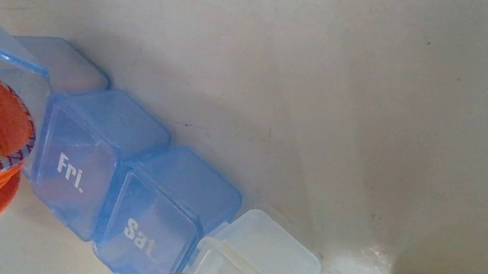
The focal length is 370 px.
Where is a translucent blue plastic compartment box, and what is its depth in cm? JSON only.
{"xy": [94, 132], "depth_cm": 9.5}
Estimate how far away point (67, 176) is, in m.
0.10
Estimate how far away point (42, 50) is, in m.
0.11
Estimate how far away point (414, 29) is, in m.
0.07
